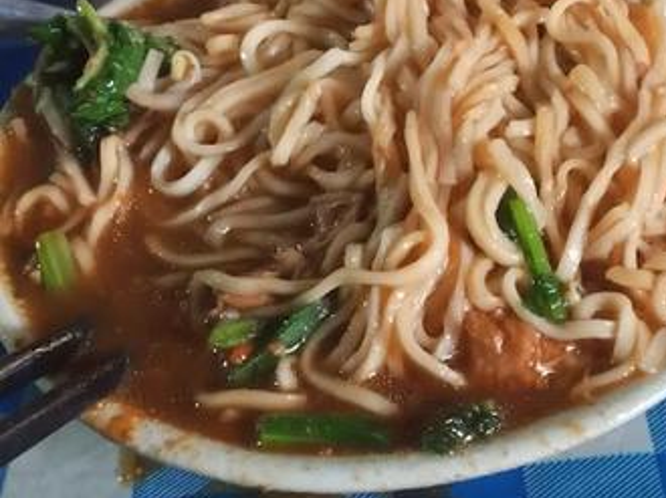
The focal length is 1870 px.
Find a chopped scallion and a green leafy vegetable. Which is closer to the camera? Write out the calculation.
Chopped scallion: at (321, 430), depth ≈ 43.8 cm
Green leafy vegetable: at (91, 71), depth ≈ 50.4 cm
Depths: 43.8 < 50.4
Answer: chopped scallion
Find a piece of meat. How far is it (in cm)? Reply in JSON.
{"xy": [509, 353], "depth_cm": 44.8}
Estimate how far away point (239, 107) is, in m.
0.51
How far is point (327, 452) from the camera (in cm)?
43.4
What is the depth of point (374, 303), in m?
0.46
